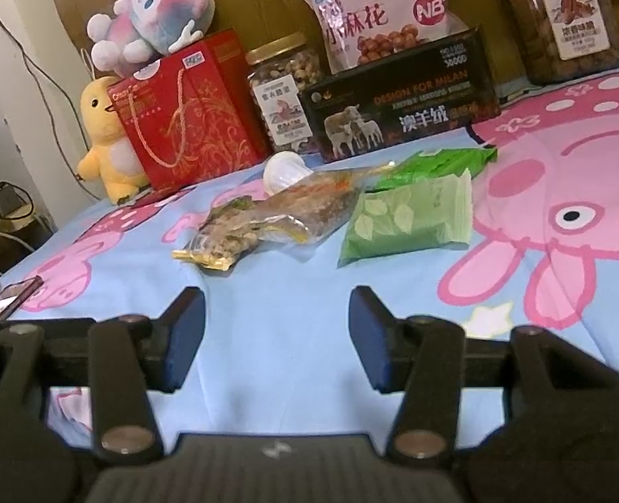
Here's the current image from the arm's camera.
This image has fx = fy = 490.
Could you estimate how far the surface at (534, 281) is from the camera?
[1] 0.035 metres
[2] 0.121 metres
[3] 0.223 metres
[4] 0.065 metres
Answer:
[3] 0.223 metres
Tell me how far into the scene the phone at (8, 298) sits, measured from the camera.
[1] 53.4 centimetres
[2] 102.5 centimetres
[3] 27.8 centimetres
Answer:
[1] 53.4 centimetres
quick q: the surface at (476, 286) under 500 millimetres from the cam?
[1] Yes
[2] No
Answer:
[1] Yes
